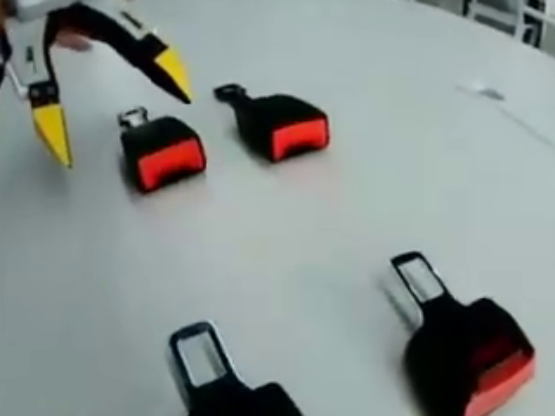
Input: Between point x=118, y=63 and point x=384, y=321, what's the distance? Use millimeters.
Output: 540 millimeters
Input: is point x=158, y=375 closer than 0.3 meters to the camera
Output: Yes
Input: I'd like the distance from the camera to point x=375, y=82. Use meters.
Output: 0.389 meters
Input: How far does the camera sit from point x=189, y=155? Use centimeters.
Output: 23.8 centimeters
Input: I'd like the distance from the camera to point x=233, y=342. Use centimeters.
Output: 15.7 centimeters
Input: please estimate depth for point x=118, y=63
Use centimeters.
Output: 51.3 centimeters
